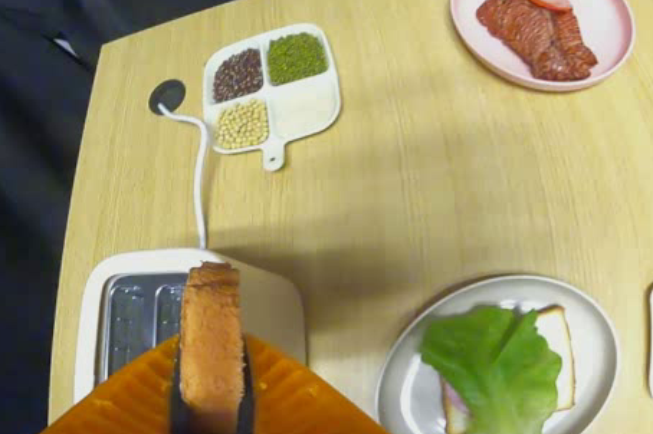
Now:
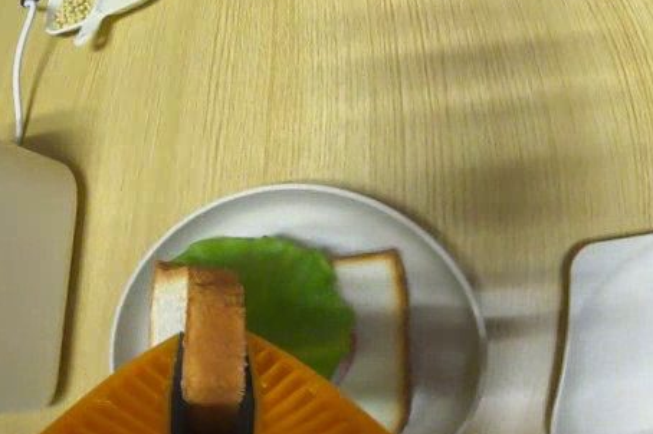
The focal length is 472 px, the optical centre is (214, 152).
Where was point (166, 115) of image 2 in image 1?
[371, 231]
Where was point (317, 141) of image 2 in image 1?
[499, 247]
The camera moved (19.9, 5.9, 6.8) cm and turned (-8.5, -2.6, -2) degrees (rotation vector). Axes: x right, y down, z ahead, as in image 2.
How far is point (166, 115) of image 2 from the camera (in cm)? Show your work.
In image 1: (371, 231)
Lens distortion: too large to triangulate
Depth by eye ≈ 34.9 cm
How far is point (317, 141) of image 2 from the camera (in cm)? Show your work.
In image 1: (499, 247)
Lens distortion: too large to triangulate
Depth by eye ≈ 28.1 cm
